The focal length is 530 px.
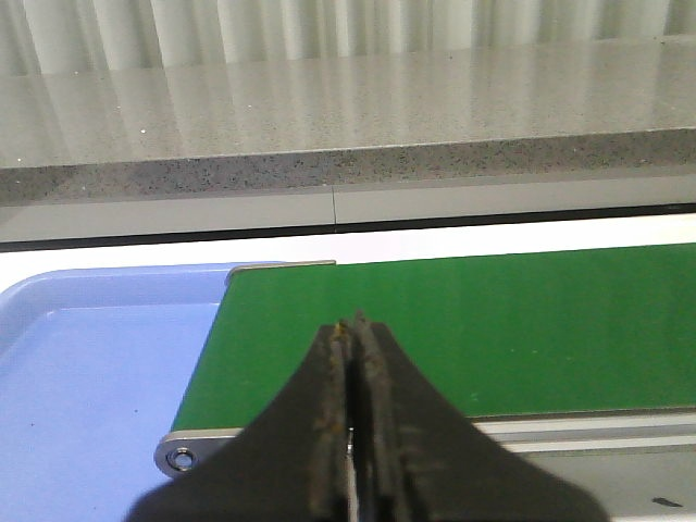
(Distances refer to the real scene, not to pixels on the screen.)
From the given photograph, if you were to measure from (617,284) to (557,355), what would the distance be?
0.281ft

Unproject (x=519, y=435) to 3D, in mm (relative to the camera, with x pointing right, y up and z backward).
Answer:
(79, -92, -248)

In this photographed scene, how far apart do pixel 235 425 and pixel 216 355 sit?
0.059 metres

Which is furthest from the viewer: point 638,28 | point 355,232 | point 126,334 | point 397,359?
point 638,28

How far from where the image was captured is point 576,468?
0.261m

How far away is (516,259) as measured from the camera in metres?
0.372

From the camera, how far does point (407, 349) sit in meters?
0.296

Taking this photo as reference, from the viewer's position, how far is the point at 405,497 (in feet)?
0.211

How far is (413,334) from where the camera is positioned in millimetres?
308

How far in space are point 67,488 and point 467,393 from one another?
23.7cm

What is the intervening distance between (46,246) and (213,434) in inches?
17.75

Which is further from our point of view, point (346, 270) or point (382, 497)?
point (346, 270)

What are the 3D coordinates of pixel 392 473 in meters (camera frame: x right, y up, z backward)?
(0.006, -0.031, -0.070)

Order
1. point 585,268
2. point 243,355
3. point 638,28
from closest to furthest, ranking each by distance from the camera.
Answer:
point 243,355 → point 585,268 → point 638,28

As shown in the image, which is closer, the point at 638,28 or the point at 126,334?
the point at 126,334

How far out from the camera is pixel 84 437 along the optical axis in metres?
0.344

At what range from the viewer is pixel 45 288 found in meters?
0.469

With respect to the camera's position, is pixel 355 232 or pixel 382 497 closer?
pixel 382 497

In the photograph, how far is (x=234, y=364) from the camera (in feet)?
0.978

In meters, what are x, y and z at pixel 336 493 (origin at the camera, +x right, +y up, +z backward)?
(-0.001, -0.030, -0.063)

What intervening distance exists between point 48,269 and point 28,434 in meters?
0.246

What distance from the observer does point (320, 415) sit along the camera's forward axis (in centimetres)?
7.9
